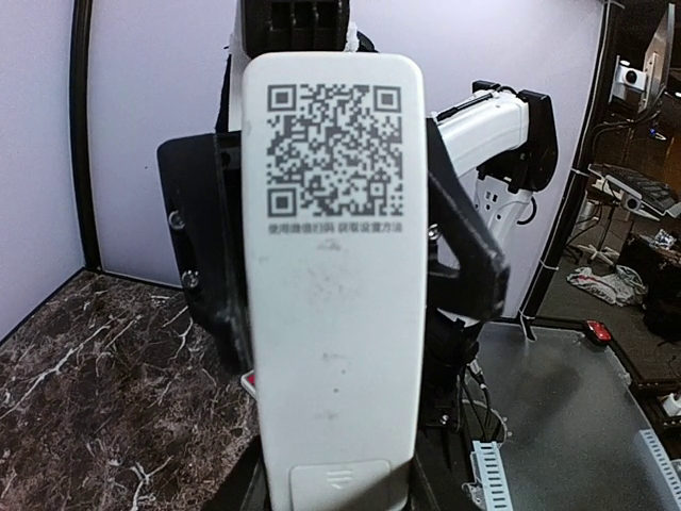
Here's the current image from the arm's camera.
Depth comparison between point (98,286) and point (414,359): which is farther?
Point (98,286)
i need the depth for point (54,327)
52.2 centimetres
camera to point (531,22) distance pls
48.7 centimetres
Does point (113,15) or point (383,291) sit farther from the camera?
Point (113,15)
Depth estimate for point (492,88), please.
35.5 centimetres
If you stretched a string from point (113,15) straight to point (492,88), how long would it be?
71.0 centimetres
